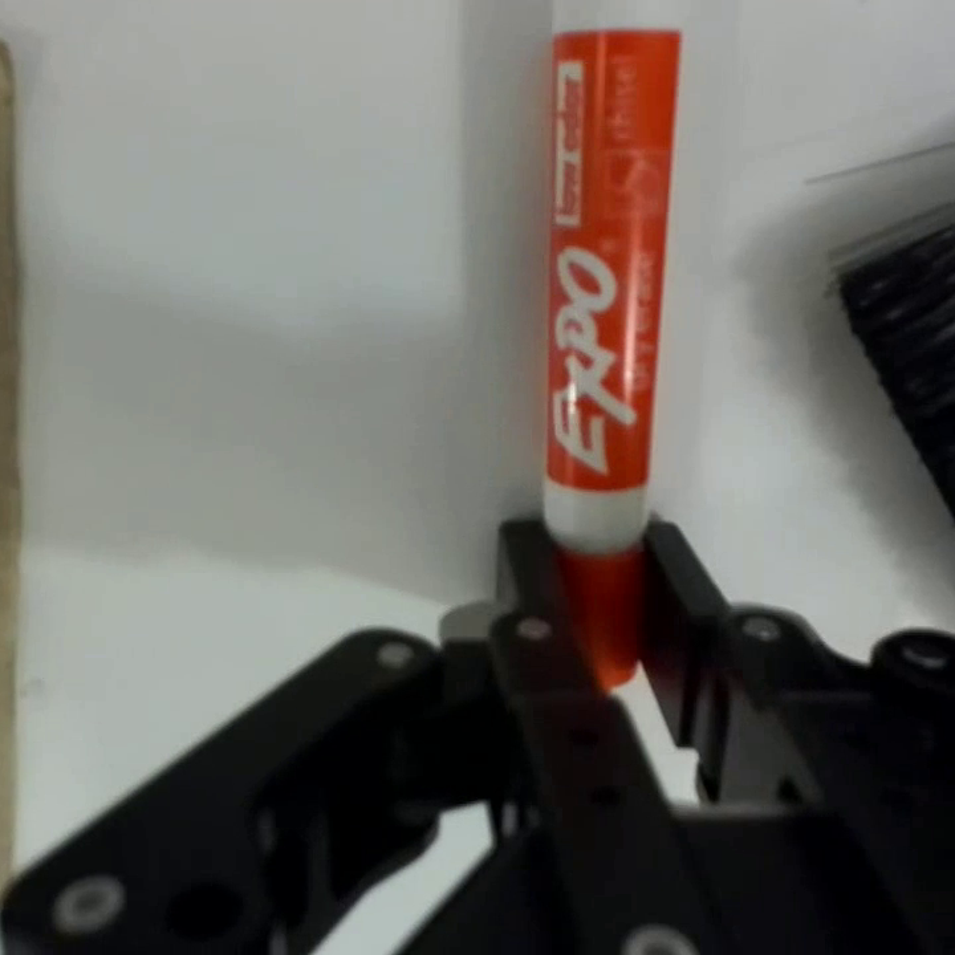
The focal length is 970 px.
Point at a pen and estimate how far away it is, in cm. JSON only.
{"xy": [609, 267], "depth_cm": 13.7}
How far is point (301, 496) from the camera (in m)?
0.169
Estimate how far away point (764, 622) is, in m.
0.128
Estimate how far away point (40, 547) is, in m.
0.173
